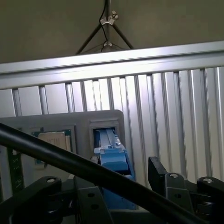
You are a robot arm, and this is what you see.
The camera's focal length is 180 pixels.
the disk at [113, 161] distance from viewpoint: 0.110 m
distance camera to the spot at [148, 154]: 0.278 m
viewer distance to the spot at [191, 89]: 0.277 m
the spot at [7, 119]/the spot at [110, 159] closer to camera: the spot at [110, 159]
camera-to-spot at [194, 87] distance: 0.277 m
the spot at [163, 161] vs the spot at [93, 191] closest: the spot at [93, 191]
